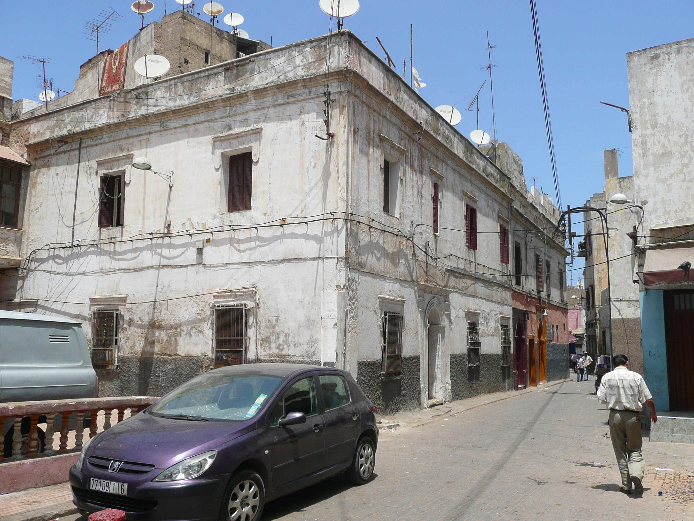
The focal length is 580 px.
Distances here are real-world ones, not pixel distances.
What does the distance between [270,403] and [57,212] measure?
1314cm

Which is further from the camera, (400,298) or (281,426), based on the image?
(400,298)

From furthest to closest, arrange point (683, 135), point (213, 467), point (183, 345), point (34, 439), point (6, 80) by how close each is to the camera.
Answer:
point (6, 80) → point (183, 345) → point (683, 135) → point (34, 439) → point (213, 467)

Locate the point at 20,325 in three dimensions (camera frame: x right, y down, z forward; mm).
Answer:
(-3825, 759, 6854)

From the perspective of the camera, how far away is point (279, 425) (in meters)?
5.75

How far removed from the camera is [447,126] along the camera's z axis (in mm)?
17088

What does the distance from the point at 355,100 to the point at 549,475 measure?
8355 mm

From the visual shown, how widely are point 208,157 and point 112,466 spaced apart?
9899mm

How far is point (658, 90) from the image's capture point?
11679 millimetres

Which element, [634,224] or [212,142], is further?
[212,142]

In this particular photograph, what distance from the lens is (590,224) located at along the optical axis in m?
42.3

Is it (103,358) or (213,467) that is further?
(103,358)

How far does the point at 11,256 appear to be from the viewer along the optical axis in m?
16.4

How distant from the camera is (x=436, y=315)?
16.1m

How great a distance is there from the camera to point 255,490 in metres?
5.36

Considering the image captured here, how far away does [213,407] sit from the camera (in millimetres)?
5960

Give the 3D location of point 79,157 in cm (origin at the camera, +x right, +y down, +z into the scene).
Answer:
(-744, -287, 1625)

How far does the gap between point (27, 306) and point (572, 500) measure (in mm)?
15135

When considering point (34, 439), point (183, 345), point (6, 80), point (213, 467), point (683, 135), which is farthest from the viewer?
point (6, 80)

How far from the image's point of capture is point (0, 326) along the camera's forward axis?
6634 mm

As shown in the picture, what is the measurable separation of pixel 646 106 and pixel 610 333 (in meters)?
6.36

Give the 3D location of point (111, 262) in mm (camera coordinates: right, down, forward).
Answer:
(-6103, 59, 15125)

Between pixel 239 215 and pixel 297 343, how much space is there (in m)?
3.36
